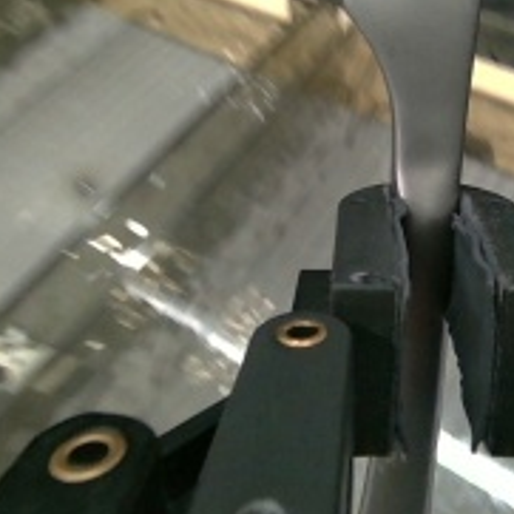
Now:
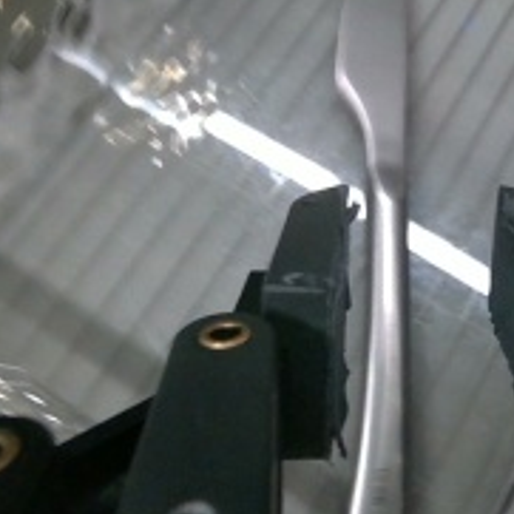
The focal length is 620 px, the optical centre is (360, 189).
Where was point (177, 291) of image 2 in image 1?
hidden
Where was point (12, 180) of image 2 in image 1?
[132, 410]
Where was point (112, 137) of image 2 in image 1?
[198, 377]
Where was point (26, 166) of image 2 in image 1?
[142, 399]
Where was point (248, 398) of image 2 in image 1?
on the gripper
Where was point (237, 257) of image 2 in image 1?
hidden
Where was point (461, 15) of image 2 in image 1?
hidden
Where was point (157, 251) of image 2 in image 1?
hidden
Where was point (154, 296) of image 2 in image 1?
hidden
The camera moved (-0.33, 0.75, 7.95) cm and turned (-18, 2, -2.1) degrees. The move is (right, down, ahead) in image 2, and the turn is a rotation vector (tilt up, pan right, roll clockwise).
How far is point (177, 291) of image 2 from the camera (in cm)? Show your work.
Match in image 1: hidden, so can't triangulate
Depth by eye ≈ 16.3 cm
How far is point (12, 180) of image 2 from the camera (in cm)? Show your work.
Match in image 1: (132, 410)
Lens distortion: small
Corrected for the turn = (132, 410) rotated by (18, -2, 2.1) degrees = (116, 200)
Parallax in x = 116 - 12 = 104 px
Pixels from centre = 116 - 360 = -244 px
Depth = (focal length · move right - pixels from centre · move ahead) / parallax = (620 · (-0.33) - (-244) · 7.95) / 104 = (-204.6 - (-1939.8)) / 104 = 1735.2 / 104 = 16.7 cm
